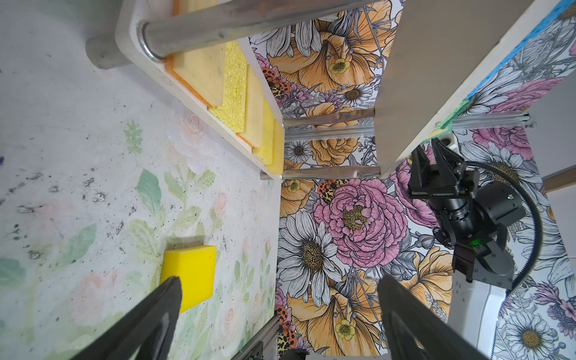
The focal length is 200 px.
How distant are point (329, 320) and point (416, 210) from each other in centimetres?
51.2

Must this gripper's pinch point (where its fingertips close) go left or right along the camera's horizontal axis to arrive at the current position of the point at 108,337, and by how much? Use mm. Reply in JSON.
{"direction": "left", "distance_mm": 51}

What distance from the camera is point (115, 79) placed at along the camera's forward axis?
0.209 m

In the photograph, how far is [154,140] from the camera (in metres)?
0.252

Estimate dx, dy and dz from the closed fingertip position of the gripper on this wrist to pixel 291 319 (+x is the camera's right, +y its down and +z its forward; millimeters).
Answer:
(38, 472, 678)

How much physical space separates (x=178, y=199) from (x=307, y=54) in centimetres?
54.3

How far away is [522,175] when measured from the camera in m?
0.739

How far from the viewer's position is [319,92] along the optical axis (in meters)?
0.759

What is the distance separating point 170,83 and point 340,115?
494 millimetres

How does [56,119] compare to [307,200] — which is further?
[307,200]

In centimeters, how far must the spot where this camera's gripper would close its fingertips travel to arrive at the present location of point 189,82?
19.5

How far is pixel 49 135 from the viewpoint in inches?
6.25

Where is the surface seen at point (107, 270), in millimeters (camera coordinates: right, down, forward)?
(-170, 88, 197)

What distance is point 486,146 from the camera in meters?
0.797

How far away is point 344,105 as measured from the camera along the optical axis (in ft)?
2.679

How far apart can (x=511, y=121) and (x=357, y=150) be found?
0.576m

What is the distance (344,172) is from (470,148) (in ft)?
2.132

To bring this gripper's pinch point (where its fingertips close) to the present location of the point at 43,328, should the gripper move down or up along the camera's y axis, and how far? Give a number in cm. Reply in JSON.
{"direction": "down", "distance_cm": 6.0}

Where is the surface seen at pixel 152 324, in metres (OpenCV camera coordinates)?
(-0.046, 0.050, 0.072)

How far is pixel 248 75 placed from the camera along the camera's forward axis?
1.098 feet

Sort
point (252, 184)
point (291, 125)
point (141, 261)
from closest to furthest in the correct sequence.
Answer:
point (141, 261), point (252, 184), point (291, 125)

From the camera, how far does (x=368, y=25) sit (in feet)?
1.727

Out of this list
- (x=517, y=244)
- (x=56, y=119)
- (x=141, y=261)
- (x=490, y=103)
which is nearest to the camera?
(x=56, y=119)

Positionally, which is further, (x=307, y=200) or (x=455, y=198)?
(x=307, y=200)

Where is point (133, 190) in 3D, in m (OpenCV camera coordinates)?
(-0.164, 0.017, 0.224)

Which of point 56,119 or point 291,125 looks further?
point 291,125

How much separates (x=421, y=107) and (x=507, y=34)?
0.452 ft
